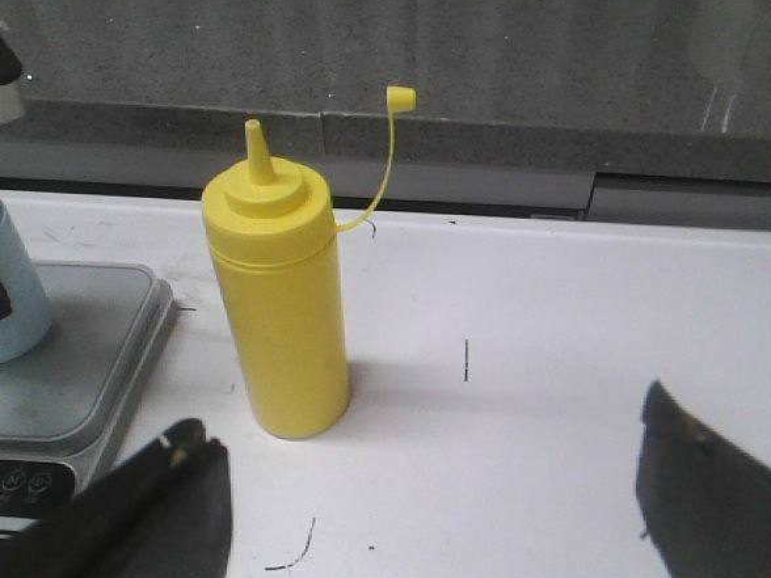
Along where the gripper points, the separation between its tips and the bottle at (278, 313) is 195 millimetres.
The left/right displacement of the bottle at (278, 313) relative to the tool tip is 72 millimetres left.
